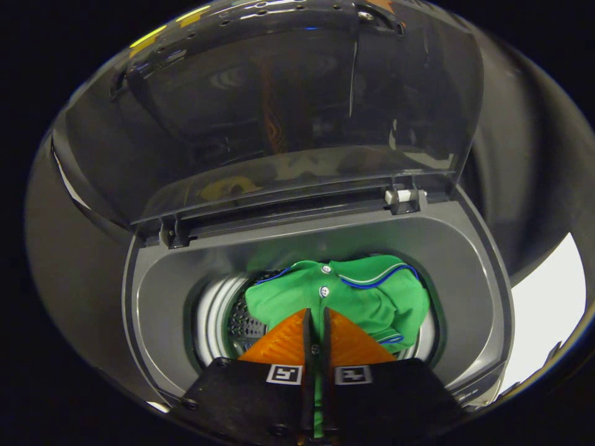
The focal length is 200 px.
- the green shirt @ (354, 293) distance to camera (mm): 149
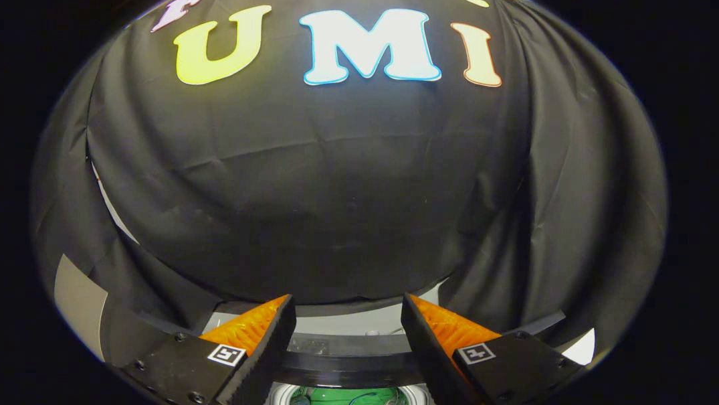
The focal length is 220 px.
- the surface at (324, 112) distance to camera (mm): 546
